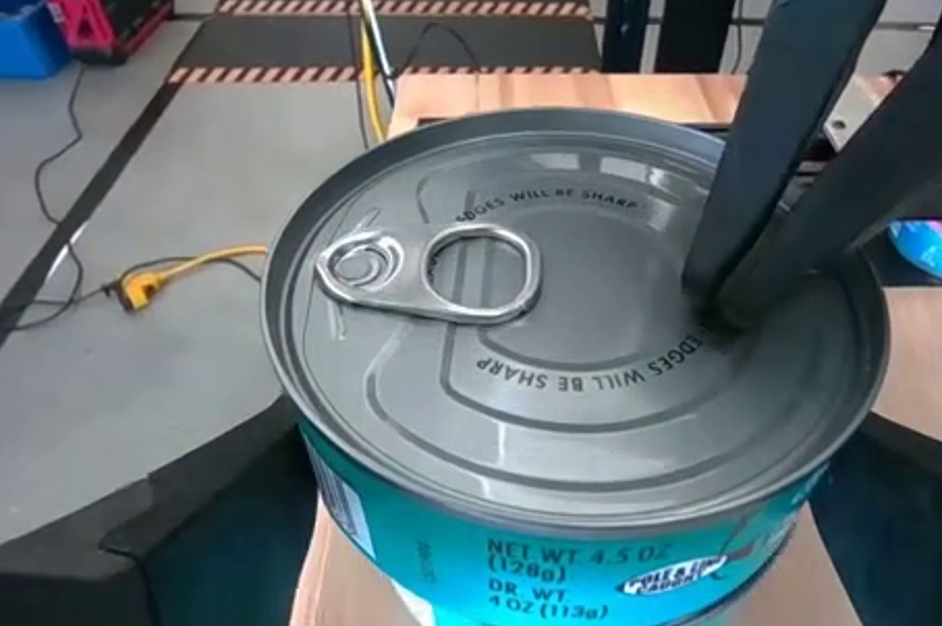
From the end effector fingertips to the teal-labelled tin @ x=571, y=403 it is 4 centimeters.
